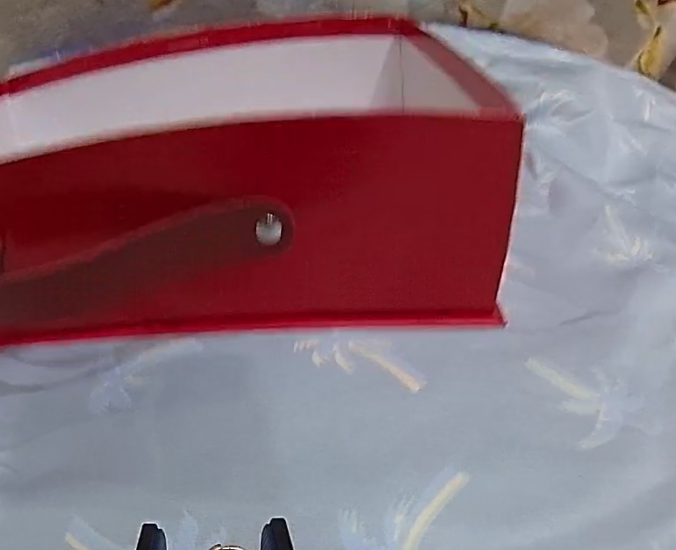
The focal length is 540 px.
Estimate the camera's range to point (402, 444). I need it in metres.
About 0.177 m.
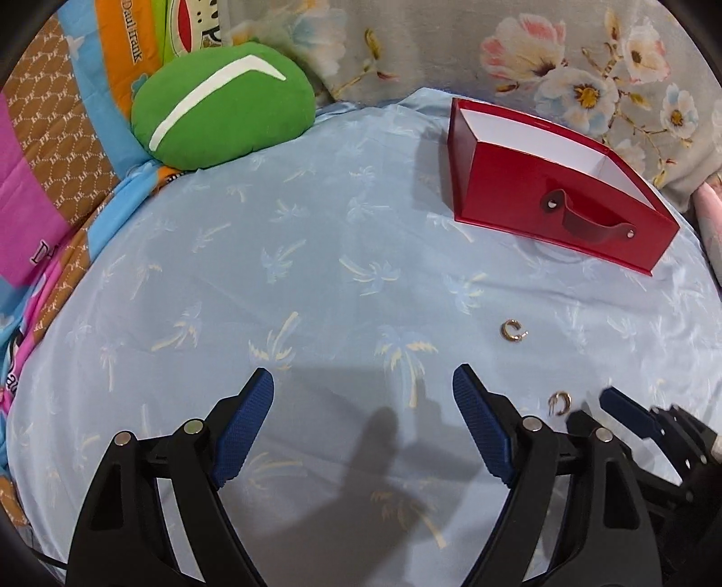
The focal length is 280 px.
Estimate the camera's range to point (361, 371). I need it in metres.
About 0.171 m.
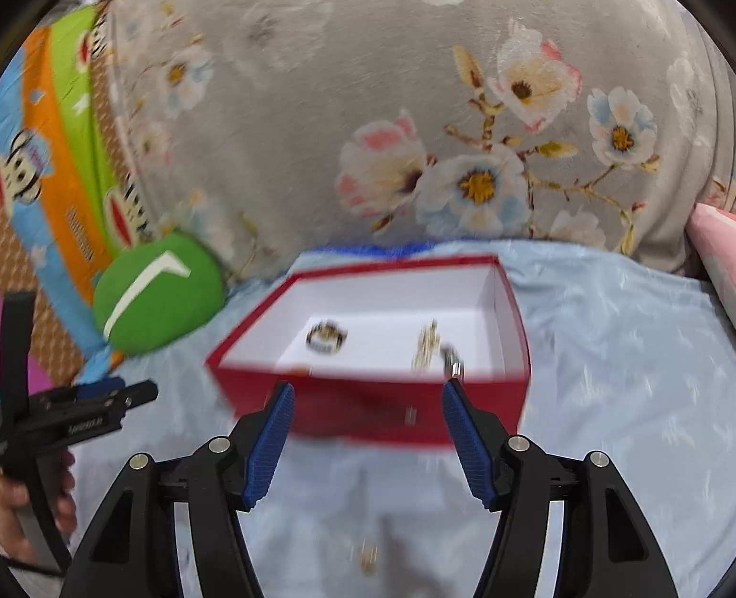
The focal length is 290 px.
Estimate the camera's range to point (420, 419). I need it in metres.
About 0.232 m.
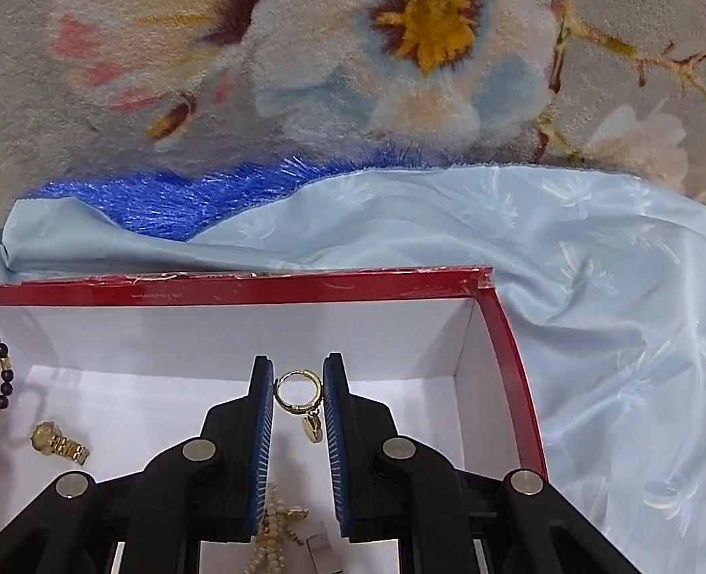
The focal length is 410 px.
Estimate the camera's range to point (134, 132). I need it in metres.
About 0.274 m.
